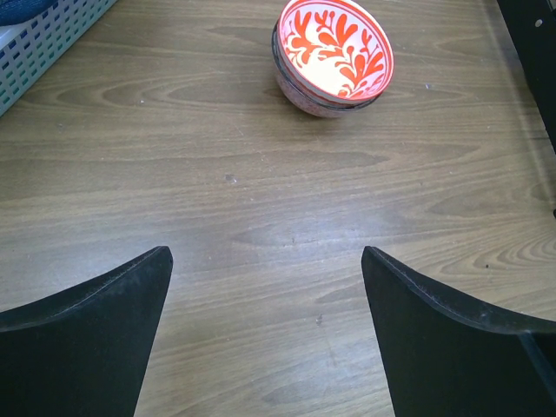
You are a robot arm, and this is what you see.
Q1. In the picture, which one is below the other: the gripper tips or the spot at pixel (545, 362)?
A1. The spot at pixel (545, 362)

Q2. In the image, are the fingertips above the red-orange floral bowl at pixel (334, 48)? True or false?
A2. False

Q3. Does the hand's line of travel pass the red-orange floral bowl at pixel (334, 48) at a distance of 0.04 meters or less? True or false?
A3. False

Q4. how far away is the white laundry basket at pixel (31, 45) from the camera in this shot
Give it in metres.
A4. 0.241 meters

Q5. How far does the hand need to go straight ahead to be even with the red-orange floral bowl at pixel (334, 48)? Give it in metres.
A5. 0.272 meters

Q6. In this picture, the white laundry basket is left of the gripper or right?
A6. Left

